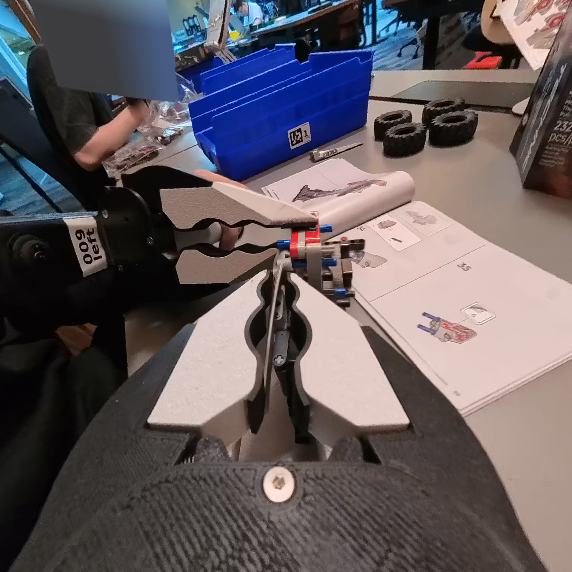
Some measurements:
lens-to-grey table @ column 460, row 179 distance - 31.7 cm
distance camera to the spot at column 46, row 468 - 18.2 cm
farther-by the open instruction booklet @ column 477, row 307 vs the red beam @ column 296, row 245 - 5.2 cm
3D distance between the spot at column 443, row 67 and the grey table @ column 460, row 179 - 263.5 cm
